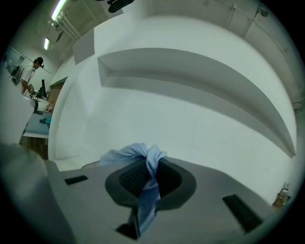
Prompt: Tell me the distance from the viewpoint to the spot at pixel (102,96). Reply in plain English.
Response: The spot at pixel (102,96) is at a depth of 16.7 in.

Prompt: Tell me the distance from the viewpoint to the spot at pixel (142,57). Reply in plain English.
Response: The spot at pixel (142,57) is at a depth of 11.6 in.

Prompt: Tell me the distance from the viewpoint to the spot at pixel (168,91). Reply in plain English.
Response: The spot at pixel (168,91) is at a depth of 13.8 in.

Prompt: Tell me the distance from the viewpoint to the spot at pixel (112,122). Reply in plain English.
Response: The spot at pixel (112,122) is at a depth of 14.7 in.

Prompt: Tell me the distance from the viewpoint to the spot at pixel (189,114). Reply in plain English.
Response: The spot at pixel (189,114) is at a depth of 12.4 in.

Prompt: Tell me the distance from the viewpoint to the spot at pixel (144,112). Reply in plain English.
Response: The spot at pixel (144,112) is at a depth of 13.9 in.

